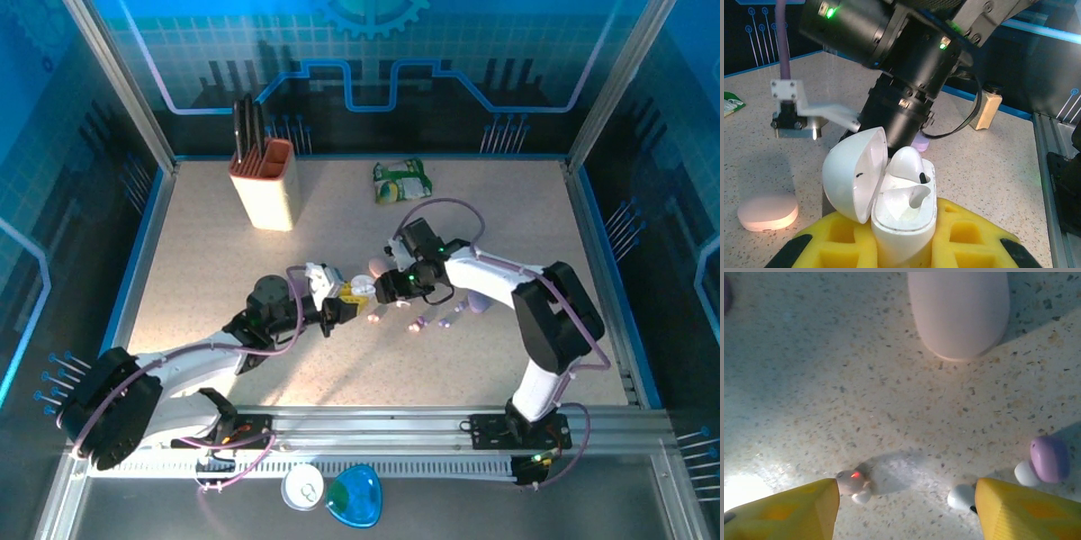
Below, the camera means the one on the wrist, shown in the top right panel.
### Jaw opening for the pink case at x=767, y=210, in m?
0.040 metres

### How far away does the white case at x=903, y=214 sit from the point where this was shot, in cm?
6.7 centimetres

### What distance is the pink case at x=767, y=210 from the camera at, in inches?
9.3 inches

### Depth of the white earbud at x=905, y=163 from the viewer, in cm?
8.1 centimetres

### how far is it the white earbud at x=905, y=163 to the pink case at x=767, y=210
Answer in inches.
9.0 inches

